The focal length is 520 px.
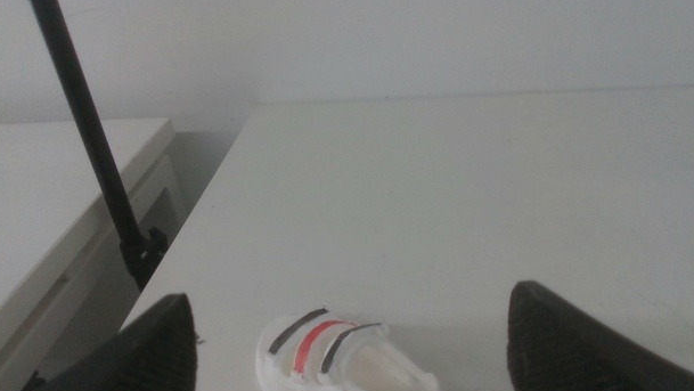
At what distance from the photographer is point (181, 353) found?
4.30 inches

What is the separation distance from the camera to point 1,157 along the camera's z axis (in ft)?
1.86

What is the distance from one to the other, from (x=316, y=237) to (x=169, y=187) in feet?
1.00

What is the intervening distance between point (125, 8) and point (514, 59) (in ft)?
1.50

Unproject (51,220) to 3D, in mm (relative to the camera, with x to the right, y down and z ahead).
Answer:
(-253, 22, 442)

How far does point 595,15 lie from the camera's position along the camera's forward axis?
1.865ft

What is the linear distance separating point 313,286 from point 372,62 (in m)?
0.34

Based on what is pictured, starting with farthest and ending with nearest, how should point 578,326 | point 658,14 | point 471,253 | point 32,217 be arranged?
point 658,14 → point 32,217 → point 471,253 → point 578,326

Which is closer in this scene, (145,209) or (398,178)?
(398,178)

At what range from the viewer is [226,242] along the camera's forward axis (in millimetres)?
417

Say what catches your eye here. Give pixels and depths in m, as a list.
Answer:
- shoe (339, 361): 0.247 m
- thin black rod (89, 137): 0.426 m

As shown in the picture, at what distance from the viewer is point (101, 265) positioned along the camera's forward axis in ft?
1.55

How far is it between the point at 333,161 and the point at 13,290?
11.43 inches

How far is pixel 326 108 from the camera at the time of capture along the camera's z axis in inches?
25.20

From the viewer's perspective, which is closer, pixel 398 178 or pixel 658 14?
pixel 398 178

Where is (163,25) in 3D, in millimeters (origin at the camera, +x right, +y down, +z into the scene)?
(-218, -202, 612)

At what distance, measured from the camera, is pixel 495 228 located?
40.3 cm

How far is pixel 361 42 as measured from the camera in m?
0.60
